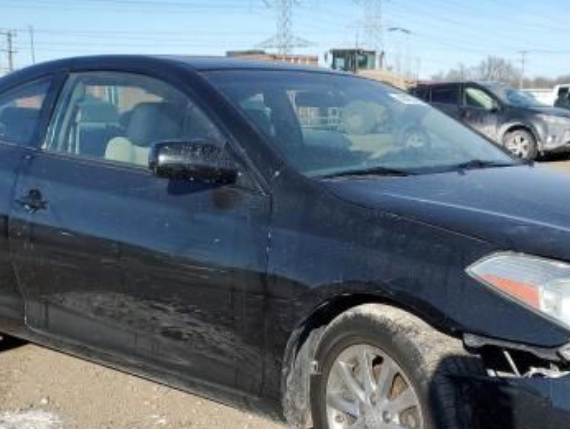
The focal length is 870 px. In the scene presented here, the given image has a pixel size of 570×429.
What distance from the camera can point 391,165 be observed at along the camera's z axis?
3569mm

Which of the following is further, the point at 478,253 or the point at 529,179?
the point at 529,179

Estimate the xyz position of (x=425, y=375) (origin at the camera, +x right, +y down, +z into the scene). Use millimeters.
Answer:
(433, 495, 2632)

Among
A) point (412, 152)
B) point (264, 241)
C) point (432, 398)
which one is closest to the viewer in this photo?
point (432, 398)

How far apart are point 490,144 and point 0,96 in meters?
2.51

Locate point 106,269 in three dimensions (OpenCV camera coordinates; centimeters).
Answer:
(-74, 23, 369)

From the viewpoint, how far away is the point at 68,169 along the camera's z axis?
13.0ft

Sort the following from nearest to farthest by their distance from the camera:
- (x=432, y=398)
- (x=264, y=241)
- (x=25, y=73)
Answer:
(x=432, y=398)
(x=264, y=241)
(x=25, y=73)

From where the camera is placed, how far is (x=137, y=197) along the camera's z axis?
142 inches

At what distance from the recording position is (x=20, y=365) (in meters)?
4.77

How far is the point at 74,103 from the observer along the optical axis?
4180 millimetres

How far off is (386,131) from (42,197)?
156cm

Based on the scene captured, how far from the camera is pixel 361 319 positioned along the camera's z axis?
2854 millimetres

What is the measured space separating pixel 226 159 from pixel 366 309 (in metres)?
0.85

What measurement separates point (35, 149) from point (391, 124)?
1660 millimetres

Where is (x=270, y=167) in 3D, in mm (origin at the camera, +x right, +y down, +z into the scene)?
(-50, -174, 3277)

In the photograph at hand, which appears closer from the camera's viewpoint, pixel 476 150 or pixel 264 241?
pixel 264 241

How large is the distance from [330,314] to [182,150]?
829mm

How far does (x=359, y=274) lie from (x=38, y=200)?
178 centimetres

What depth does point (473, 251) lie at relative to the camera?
2670 mm

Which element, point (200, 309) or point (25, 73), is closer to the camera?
point (200, 309)

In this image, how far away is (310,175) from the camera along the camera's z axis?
10.7 feet

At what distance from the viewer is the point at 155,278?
11.4ft
